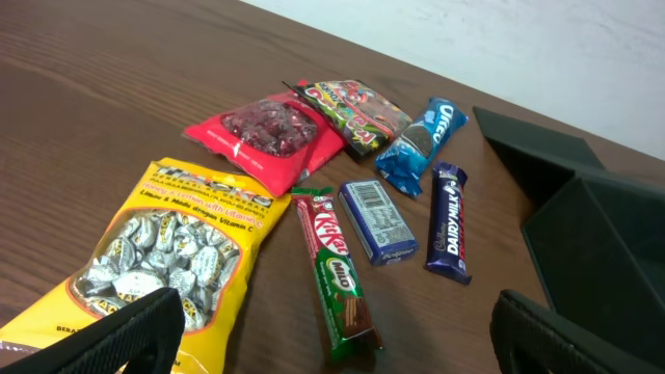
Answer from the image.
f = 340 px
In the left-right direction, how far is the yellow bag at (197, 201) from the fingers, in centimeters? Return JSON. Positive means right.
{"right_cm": -9.8}
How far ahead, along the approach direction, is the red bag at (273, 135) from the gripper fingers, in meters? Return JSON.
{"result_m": 0.224}
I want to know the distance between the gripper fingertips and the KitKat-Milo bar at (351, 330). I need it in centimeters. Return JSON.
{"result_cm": 13.2}
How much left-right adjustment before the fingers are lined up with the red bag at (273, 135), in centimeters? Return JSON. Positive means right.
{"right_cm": -5.5}
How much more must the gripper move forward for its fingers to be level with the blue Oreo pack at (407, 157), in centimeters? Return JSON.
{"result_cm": 22.9}
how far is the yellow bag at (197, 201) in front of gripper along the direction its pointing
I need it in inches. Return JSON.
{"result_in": 5.6}
